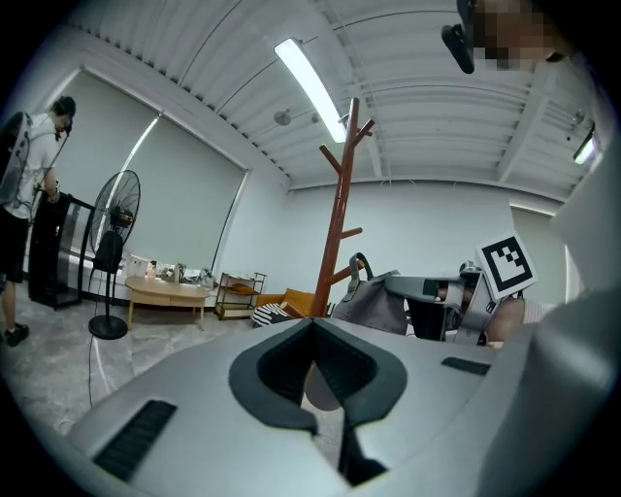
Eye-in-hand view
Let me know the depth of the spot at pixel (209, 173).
About 1.86 metres.
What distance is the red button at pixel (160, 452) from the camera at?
There isn't a red button in this view.
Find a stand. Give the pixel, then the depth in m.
(338, 228), 0.34 metres
